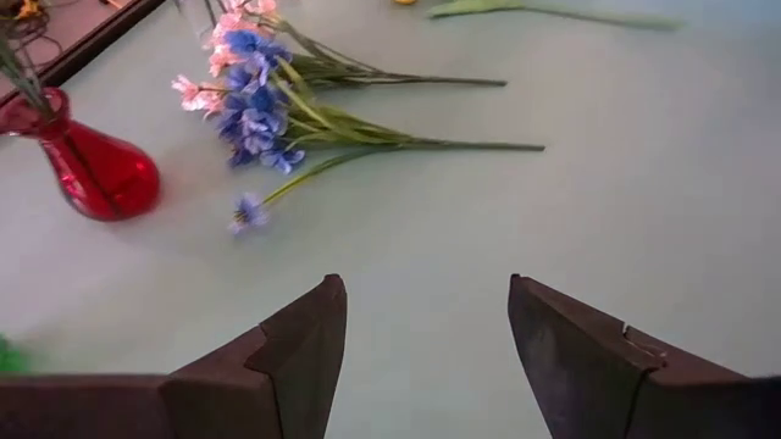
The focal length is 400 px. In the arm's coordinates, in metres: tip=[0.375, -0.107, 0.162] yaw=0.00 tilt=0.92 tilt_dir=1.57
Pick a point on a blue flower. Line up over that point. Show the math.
Blue flower: at (250, 215)
Where the gripper would land: (410, 395)
Error right in the image ≈ -0.120 m
Error up in the image ≈ 0.125 m
Image right, in the arm's axes = (cos(yaw), sin(yaw)) = (cos(0.00), sin(0.00)) = (1.000, 0.000)
Image up, in the arm's axes = (-sin(yaw), cos(yaw)) = (0.000, 1.000)
Move = error right × image right + error up × image up = -0.120 × (1.000, 0.000) + 0.125 × (0.000, 1.000) = (-0.120, 0.125) m
New position = tip + move = (0.375, -0.107) + (-0.120, 0.125) = (0.255, 0.018) m
Length of the move = √((-0.120)² + 0.125²) = 0.173 m
Lined up to begin with (within 0.02 m)? 0.173 ≥ 0.02, so no
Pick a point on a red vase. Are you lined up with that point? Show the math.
Red vase: at (106, 174)
Where the gripper would land: (410, 395)
Error right in the image ≈ -0.228 m
Error up in the image ≈ 0.147 m
Image right, in the arm's axes = (cos(yaw), sin(yaw)) = (cos(0.00), sin(0.00)) = (1.000, 0.000)
Image up, in the arm's axes = (-sin(yaw), cos(yaw)) = (0.000, 1.000)
Move = error right × image right + error up × image up = -0.228 × (1.000, 0.000) + 0.147 × (0.000, 1.000) = (-0.228, 0.147) m
New position = tip + move = (0.375, -0.107) + (-0.228, 0.147) = (0.147, 0.040) m
Length of the move = √((-0.228)² + 0.147²) = 0.271 m
Lined up (within 0.02 m)? 0.271 ≥ 0.02, so no
